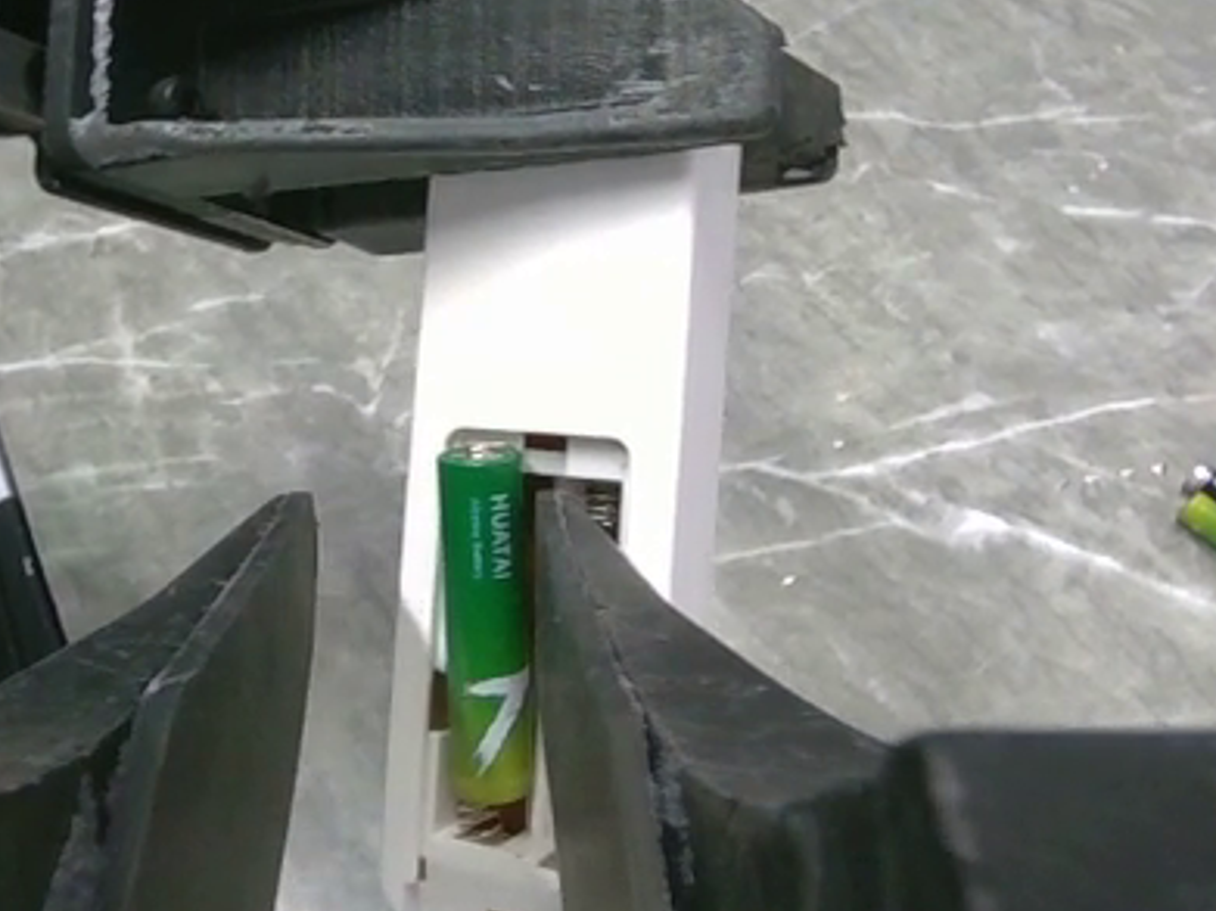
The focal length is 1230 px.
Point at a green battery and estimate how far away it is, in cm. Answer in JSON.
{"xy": [486, 582], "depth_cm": 14.6}
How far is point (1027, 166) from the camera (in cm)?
43.8
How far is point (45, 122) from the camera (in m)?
0.154
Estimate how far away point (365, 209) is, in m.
0.176
